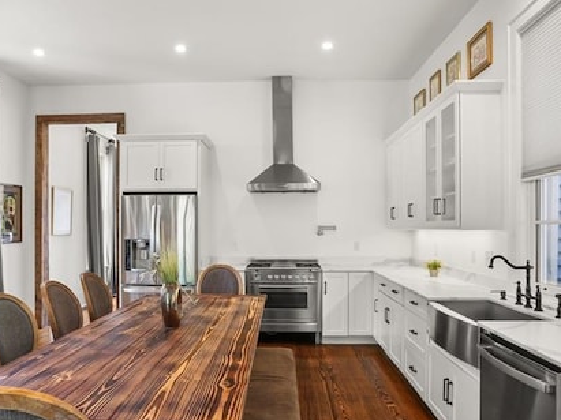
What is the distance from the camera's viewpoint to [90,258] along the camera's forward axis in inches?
269

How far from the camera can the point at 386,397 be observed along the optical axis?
130 inches

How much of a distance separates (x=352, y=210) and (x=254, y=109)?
175 centimetres

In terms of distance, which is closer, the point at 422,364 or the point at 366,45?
the point at 422,364

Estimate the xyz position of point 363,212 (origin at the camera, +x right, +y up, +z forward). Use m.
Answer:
(1.02, -0.04, 5.37)

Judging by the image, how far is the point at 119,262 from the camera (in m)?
4.78

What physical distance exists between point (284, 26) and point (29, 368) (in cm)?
342

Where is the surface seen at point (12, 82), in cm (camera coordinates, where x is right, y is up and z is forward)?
(-321, 152, 517)

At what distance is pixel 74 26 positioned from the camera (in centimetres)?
389

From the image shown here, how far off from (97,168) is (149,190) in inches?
113

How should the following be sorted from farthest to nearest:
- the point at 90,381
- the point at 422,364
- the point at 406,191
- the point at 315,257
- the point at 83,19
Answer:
the point at 315,257, the point at 406,191, the point at 83,19, the point at 422,364, the point at 90,381

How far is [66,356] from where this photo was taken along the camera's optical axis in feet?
5.34

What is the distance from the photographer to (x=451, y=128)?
133 inches

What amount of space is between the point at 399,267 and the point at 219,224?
223 centimetres

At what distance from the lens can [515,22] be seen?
2982 millimetres

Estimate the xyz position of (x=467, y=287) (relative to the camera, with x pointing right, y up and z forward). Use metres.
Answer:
(1.44, -0.60, 3.34)

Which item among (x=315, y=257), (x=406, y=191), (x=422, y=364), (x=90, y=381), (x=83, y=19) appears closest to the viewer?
(x=90, y=381)

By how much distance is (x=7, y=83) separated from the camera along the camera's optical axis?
507cm

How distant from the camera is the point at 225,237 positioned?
5.34 meters

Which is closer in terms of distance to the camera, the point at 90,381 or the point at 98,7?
the point at 90,381

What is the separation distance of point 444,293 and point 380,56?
2762mm

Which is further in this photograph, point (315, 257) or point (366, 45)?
point (315, 257)

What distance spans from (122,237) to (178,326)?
9.72ft
